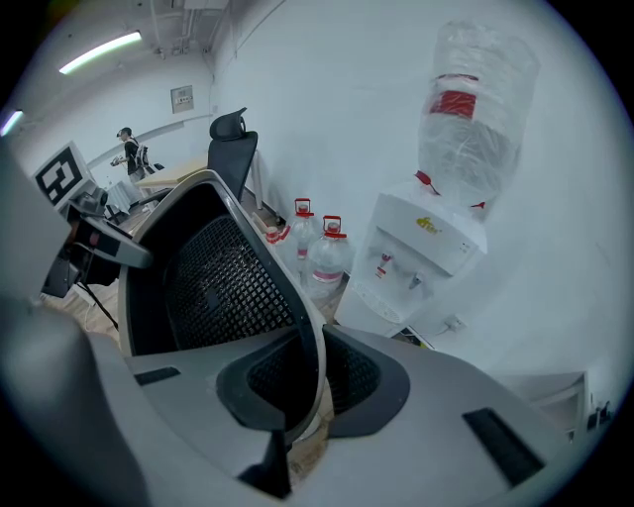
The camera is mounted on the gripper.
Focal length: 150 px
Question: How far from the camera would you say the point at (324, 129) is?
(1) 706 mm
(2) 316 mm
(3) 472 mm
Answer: 1

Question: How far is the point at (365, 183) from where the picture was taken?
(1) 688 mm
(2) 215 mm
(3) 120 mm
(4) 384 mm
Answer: 1

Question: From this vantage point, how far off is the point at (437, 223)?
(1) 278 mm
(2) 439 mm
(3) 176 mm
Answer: 1

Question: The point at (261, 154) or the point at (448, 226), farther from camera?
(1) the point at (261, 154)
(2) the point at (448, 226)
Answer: 1

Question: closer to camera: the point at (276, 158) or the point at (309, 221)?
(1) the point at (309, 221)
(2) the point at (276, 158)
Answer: 1

